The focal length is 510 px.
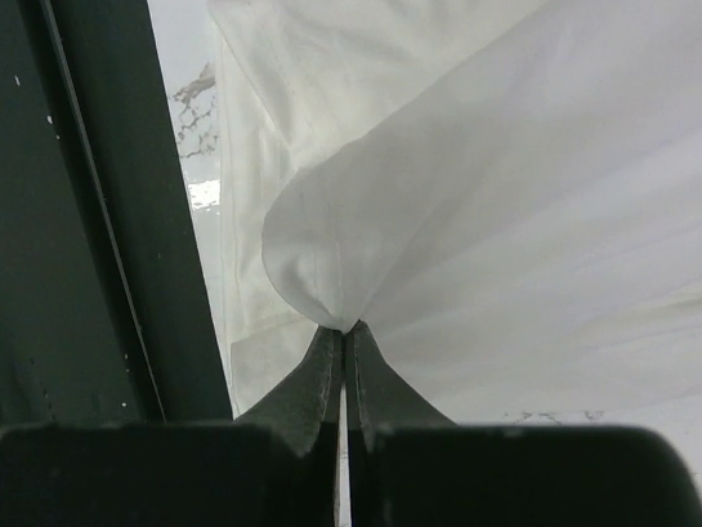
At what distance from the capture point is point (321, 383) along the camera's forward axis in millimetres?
96

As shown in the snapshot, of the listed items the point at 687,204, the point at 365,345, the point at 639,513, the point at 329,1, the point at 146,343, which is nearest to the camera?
the point at 639,513

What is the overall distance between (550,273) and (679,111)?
0.075 m

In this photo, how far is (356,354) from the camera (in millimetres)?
113

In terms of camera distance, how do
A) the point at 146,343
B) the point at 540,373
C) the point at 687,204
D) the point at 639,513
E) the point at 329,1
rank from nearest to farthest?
the point at 639,513
the point at 329,1
the point at 687,204
the point at 146,343
the point at 540,373

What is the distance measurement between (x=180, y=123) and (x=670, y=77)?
0.585ft

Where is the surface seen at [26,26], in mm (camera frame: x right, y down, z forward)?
(-108, -79, 166)

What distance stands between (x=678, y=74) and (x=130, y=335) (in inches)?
9.36

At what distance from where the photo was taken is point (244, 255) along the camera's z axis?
0.668 ft

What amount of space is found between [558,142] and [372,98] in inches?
2.78

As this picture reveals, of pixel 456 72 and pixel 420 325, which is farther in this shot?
pixel 420 325

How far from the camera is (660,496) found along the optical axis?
0.101ft

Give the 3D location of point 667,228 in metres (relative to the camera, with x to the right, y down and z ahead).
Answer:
(0.128, -0.014, 0.201)

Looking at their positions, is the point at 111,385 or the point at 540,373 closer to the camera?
the point at 111,385

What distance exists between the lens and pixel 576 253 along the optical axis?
0.202 metres

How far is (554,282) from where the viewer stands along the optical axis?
0.685ft

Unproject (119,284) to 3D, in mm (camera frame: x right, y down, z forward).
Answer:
(-96, 8, 207)

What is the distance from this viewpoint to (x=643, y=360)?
23.7 centimetres

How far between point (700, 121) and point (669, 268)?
2.42 inches

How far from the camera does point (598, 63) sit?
0.178 metres

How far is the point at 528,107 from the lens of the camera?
0.599 ft

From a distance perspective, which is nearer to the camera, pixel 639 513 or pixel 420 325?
pixel 639 513

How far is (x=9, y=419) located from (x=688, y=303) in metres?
0.304
